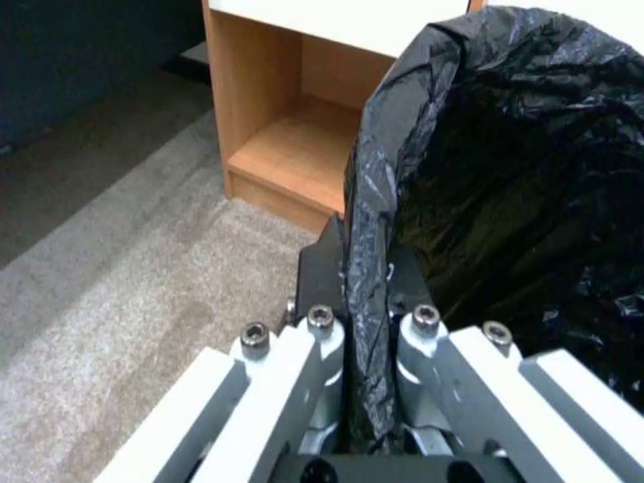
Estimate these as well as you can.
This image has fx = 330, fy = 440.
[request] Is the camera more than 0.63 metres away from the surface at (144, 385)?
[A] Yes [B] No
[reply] [B]
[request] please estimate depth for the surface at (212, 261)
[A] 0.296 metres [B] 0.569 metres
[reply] [B]
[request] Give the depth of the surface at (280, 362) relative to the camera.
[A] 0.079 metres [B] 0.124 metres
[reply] [A]
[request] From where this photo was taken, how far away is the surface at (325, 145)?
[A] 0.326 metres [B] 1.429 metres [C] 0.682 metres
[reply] [C]
